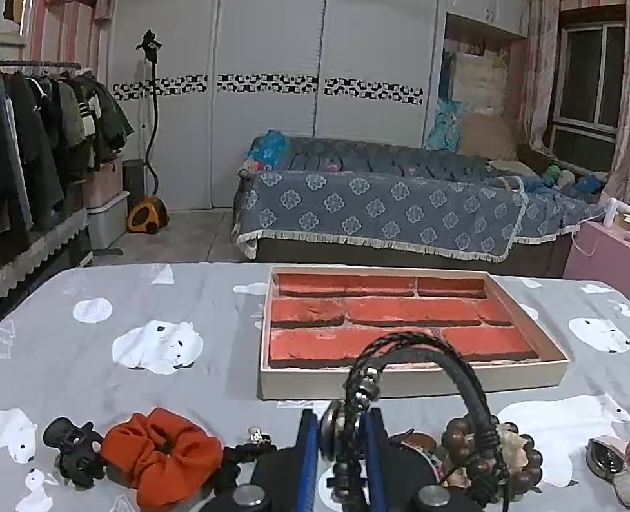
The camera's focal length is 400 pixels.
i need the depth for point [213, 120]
Approximately 11 feet.
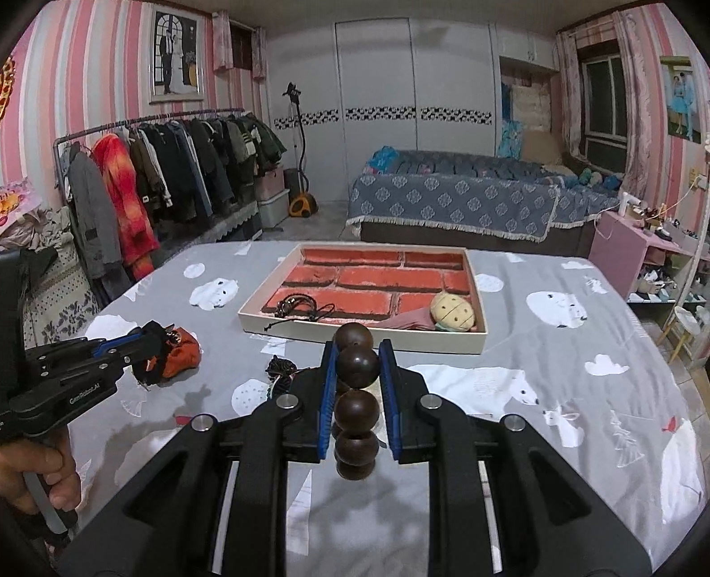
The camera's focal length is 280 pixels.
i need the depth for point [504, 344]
Approximately 1 foot.
